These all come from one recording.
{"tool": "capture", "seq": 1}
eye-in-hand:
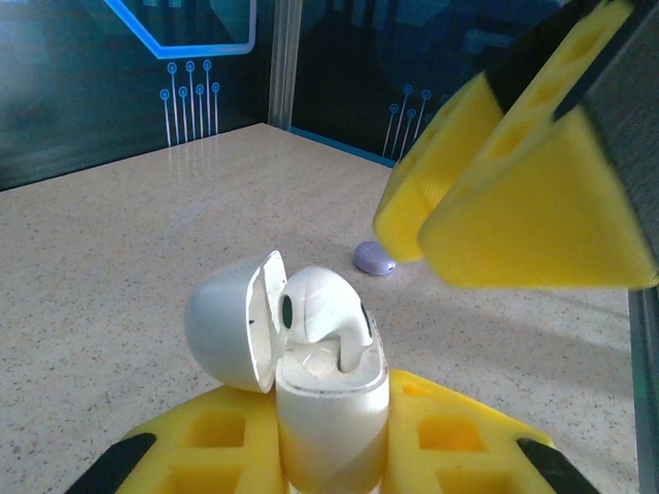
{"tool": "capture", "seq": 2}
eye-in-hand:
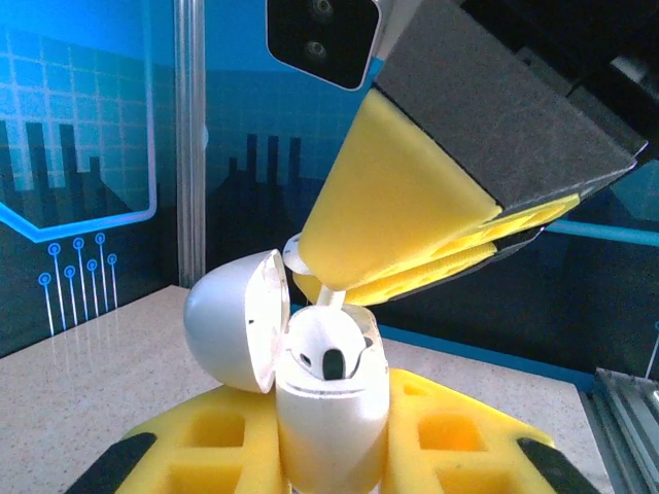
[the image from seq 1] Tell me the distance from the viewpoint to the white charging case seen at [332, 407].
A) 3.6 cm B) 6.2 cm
B

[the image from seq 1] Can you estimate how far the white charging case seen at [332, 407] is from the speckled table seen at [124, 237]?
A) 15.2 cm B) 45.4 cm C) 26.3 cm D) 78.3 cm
B

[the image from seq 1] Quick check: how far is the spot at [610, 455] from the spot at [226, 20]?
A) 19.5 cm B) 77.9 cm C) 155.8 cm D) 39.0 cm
B

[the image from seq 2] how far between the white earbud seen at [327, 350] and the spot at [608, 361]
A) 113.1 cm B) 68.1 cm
B

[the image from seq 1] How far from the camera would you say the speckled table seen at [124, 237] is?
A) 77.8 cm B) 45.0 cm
B

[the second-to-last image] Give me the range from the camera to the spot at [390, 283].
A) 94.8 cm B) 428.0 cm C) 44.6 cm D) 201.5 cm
C

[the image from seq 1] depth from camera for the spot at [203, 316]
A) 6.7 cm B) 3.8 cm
A

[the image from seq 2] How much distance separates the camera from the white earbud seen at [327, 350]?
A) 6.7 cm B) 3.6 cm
A

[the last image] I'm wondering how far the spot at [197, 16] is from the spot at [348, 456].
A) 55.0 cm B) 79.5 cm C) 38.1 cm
B

